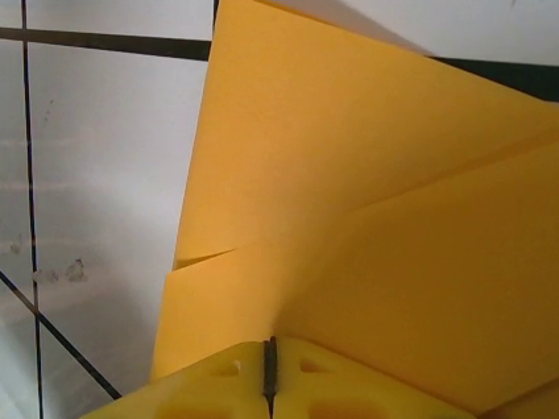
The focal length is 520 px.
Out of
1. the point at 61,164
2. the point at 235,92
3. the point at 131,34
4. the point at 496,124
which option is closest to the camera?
the point at 496,124

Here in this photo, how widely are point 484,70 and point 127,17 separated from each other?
8.6cm

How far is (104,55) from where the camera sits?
0.420 feet

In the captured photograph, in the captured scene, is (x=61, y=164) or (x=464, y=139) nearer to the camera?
(x=464, y=139)

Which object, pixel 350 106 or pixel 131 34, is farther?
pixel 131 34

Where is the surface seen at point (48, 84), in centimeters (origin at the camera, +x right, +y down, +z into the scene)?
(-7.1, -3.8, 15.6)

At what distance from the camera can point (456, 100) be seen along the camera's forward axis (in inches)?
2.53

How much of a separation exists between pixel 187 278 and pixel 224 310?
0.011m

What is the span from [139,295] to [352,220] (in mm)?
76

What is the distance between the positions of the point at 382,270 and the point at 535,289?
0.067 ft

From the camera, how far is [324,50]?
76mm

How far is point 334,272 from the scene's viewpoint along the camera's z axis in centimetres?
8.2

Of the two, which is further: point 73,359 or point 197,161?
point 73,359

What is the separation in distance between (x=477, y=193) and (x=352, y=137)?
0.020 m

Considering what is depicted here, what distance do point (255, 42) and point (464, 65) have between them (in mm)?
35

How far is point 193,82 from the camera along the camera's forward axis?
105 millimetres

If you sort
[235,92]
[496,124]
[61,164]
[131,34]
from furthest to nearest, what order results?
[61,164] > [131,34] > [235,92] > [496,124]

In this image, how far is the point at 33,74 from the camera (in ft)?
0.531

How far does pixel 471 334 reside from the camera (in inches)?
2.70

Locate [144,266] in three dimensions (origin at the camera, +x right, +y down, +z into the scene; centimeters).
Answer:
(-3.4, 1.4, 13.1)

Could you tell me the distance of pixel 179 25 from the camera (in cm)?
10.5

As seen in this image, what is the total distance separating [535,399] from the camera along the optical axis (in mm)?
65

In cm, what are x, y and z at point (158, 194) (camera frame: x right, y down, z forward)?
(-2.8, -0.4, 12.0)
